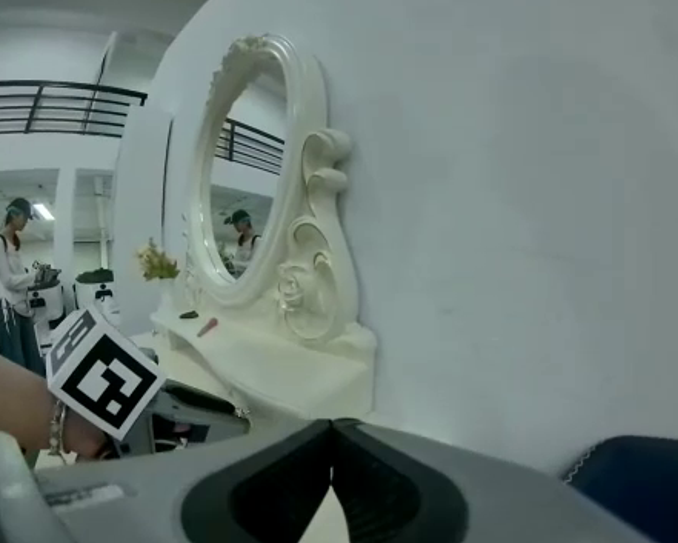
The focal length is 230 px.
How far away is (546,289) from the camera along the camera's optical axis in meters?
0.193

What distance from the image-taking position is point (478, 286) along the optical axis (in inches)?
9.38

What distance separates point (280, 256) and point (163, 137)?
1291 millimetres

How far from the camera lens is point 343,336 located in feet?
1.016

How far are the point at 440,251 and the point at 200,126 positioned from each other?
773mm

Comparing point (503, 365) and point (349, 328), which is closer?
point (503, 365)

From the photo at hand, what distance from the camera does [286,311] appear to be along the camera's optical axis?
1.195 ft

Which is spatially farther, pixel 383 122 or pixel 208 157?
pixel 208 157

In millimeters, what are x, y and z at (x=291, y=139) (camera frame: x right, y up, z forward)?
(-74, 212, 348)

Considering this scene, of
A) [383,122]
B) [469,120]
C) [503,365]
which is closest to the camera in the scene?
[503,365]

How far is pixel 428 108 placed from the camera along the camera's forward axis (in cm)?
26.9

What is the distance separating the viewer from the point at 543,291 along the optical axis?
0.196 m

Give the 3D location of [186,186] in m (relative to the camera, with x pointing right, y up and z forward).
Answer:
(-0.488, 0.286, 0.662)

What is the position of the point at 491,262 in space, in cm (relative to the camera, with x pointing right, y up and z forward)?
(16.6, 1.3, 23.1)

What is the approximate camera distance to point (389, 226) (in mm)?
307

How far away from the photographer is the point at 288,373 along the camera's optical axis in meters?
0.272

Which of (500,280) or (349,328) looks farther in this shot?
(349,328)

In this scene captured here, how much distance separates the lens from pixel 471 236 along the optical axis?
244 mm

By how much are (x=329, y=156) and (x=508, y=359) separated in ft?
1.160

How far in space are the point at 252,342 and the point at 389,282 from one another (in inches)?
10.31

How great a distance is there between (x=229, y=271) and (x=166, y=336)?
0.269 metres

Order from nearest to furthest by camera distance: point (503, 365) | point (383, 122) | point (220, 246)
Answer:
point (503, 365) < point (383, 122) < point (220, 246)

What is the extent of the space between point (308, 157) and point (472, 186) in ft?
0.749
